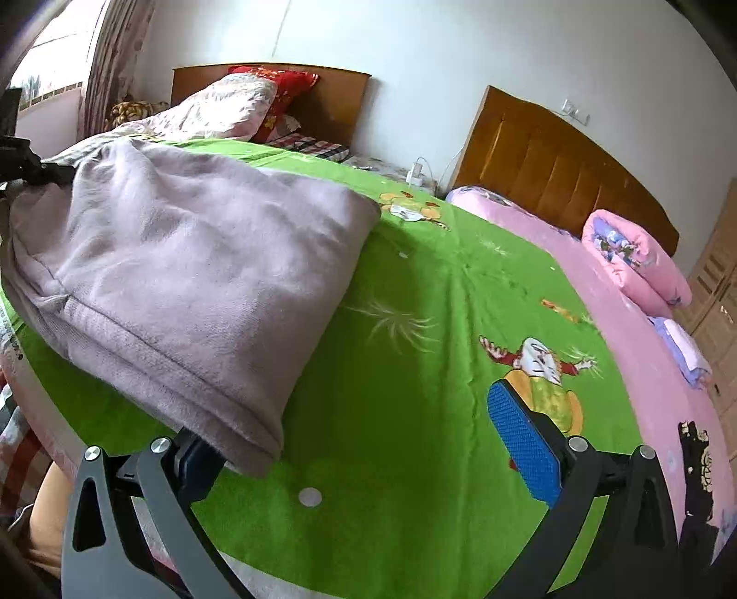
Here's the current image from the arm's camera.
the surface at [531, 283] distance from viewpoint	36 cm.
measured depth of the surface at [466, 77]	109 cm.
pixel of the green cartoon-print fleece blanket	[392, 323]
